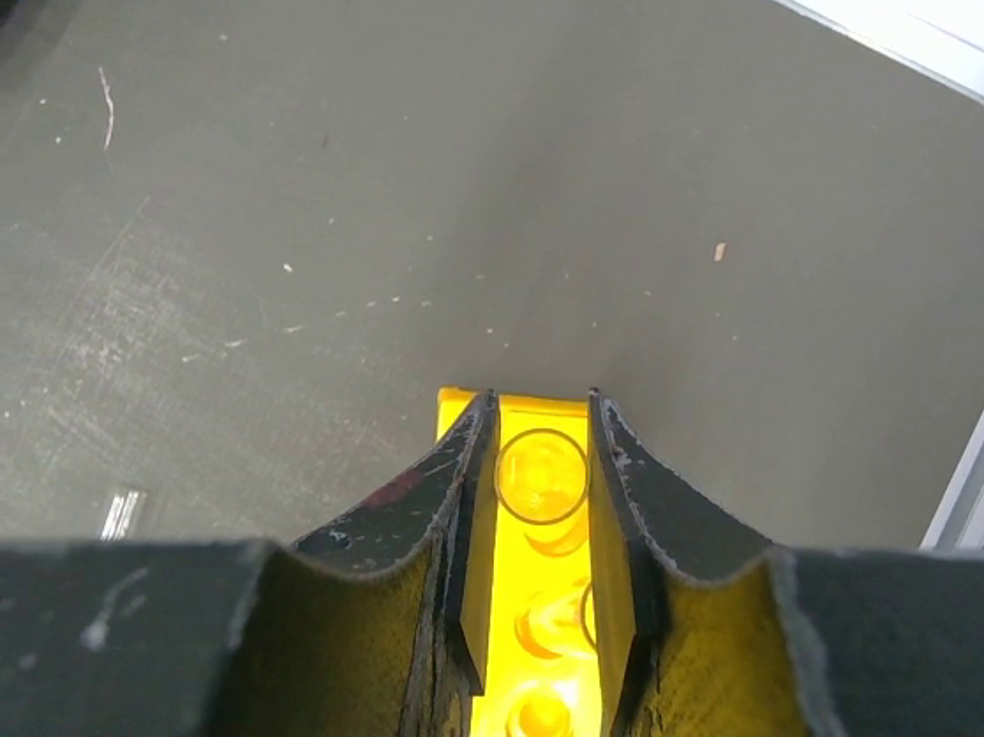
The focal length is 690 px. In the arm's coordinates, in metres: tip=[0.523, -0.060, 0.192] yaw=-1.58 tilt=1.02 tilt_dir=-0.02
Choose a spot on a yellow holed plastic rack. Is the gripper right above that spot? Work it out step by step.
Yellow holed plastic rack: pixel (542, 670)
Spot straight below the gripper: (545, 419)
Error right in the image ≈ -0.001 m
Error up in the image ≈ -0.079 m
Image right, in the arm's axes = (cos(yaw), sin(yaw)) = (cos(-1.58), sin(-1.58)) = (-0.009, -1.000)
Image up, in the arm's axes = (-sin(yaw), cos(yaw)) = (1.000, -0.009)
Move = error right × image right + error up × image up = -0.001 × (-0.009, -1.000) + (-0.079) × (1.000, -0.009) = (-0.079, 0.002) m
New position = tip + move = (0.523, -0.060) + (-0.079, 0.002) = (0.444, -0.058) m
Distance to move = √((-0.079)² + 0.002²) = 0.079 m
Lined up (within 0.02 m)? 0.079 ≥ 0.02, so no
